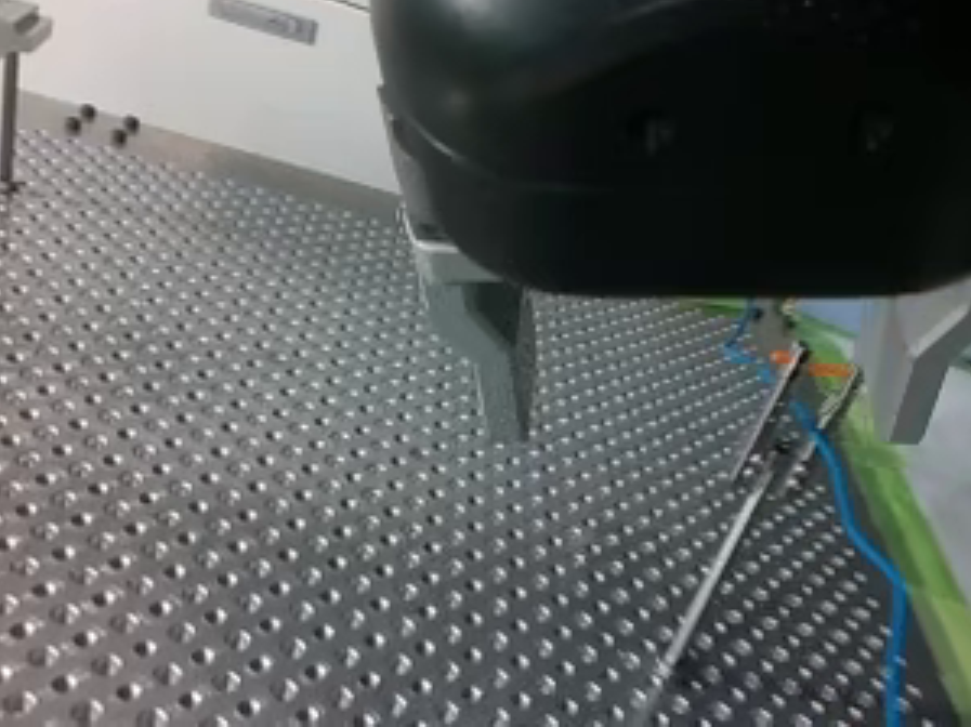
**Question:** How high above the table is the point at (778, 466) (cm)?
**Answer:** About 11.9 centimeters.

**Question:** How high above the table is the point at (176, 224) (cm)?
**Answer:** About 0.0 centimeters.

